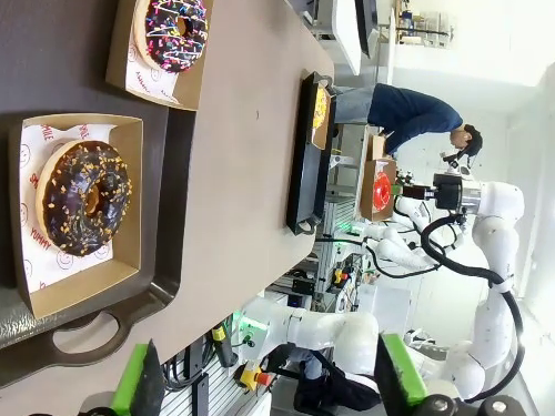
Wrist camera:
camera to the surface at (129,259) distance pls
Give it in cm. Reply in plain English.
The z-distance from the camera to the surface at (129,259) is 35.8 cm.
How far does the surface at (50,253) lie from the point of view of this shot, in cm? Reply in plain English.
The surface at (50,253) lies at roughly 28.8 cm from the camera.
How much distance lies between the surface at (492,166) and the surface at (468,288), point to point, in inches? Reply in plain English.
Measured point to point, the surface at (492,166) and the surface at (468,288) are 62.9 in apart.
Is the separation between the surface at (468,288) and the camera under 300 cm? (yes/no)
no
